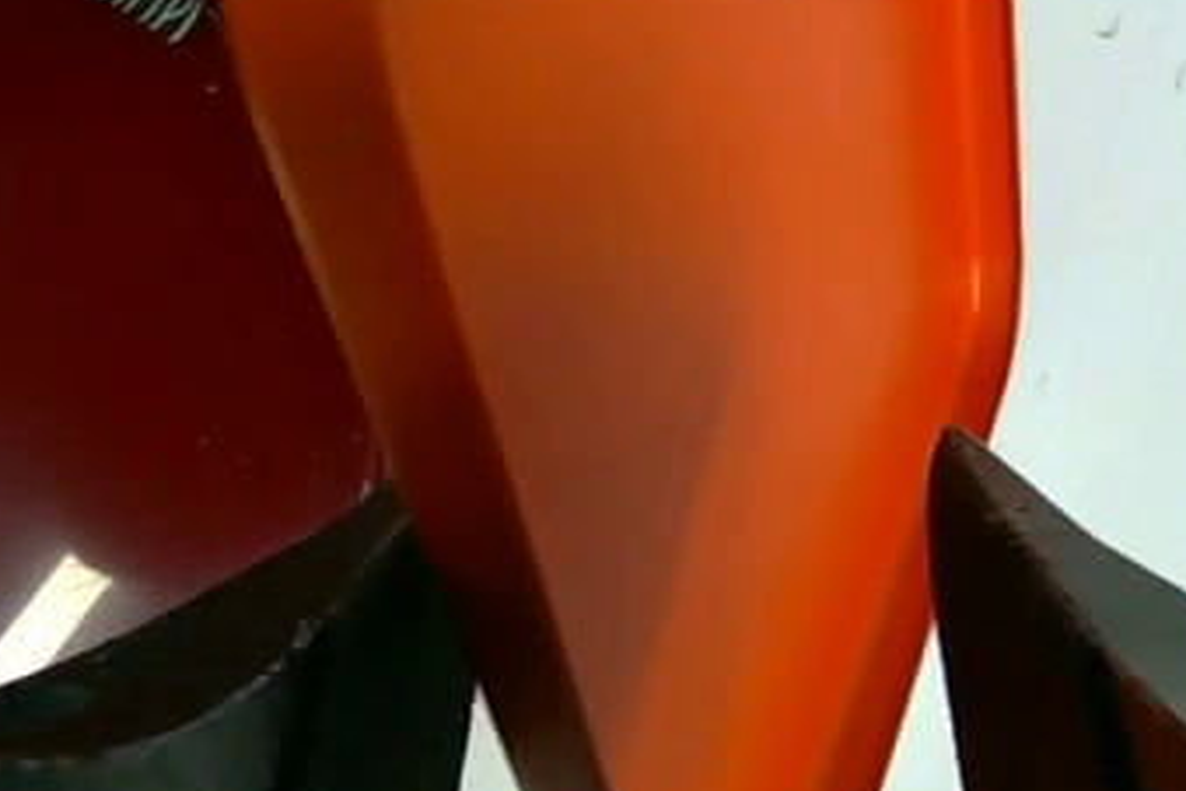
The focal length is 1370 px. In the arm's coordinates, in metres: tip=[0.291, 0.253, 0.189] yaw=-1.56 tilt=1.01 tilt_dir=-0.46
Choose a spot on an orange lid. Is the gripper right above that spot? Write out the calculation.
Orange lid: pixel (652, 204)
Spot straight below the gripper: (696, 444)
Gap right in the picture: about -0.012 m
Gap up in the picture: about 0.025 m
Picture right, in the arm's axes = (cos(yaw), sin(yaw)) = (cos(-1.56), sin(-1.56)) = (0.011, -1.000)
Picture up, in the arm's axes = (-sin(yaw), cos(yaw)) = (1.000, 0.011)
Move = gap right * picture right + gap up * picture up = -0.012 * (0.011, -1.000) + 0.025 * (1.000, 0.011) = (0.025, 0.012) m
Target = tip + move = (0.291, 0.253) + (0.025, 0.012) = (0.316, 0.265) m
Distance to move = sqrt(0.025^2 + 0.012^2) = 0.028 m
Lined up (within 0.02 m)? 0.028 >= 0.02, so no
